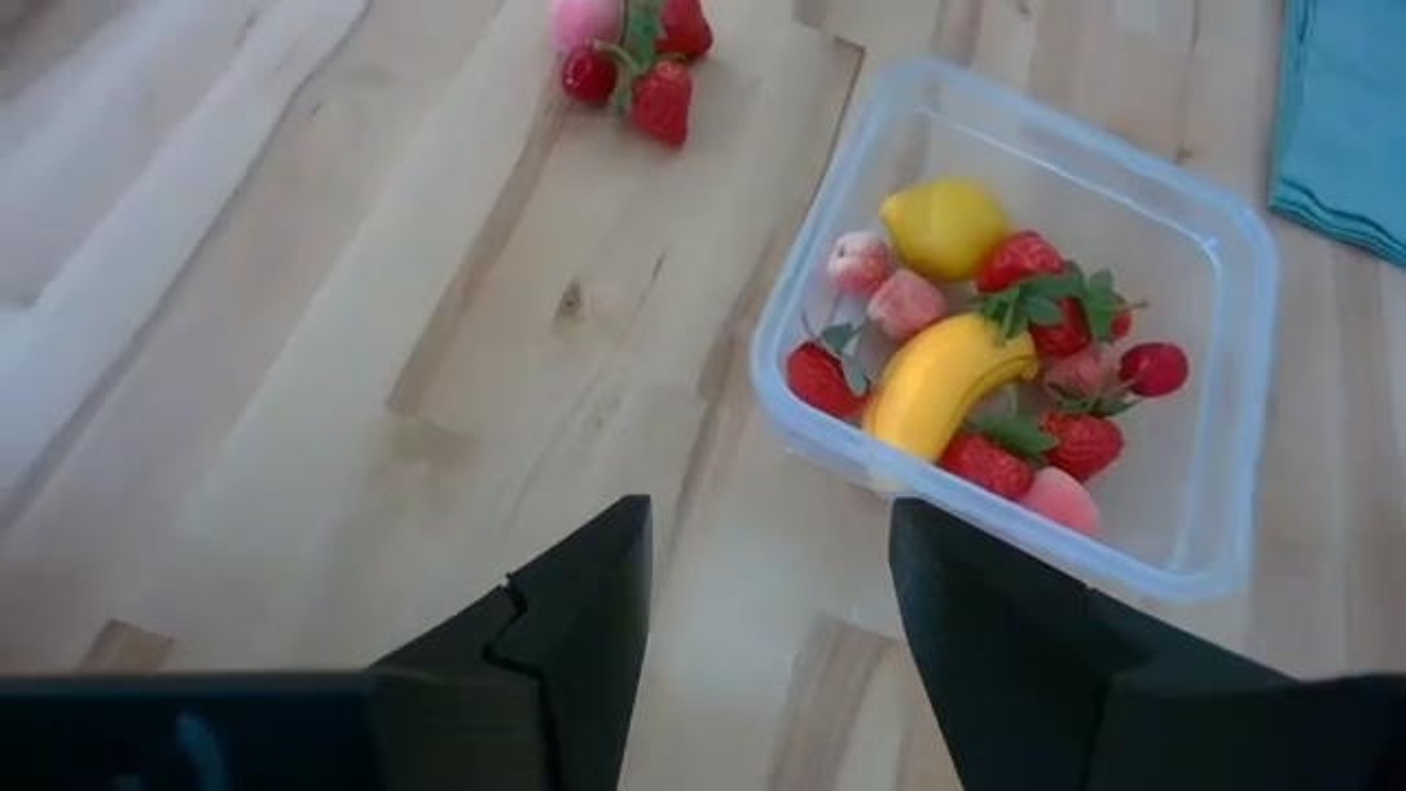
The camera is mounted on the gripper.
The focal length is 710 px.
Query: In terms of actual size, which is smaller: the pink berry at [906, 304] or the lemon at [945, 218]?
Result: pink berry
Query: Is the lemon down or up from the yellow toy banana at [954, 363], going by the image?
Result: up
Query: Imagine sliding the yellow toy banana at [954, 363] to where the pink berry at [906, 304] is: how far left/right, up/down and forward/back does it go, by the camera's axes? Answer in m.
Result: left by 0.014, up by 0.025, forward by 0.017
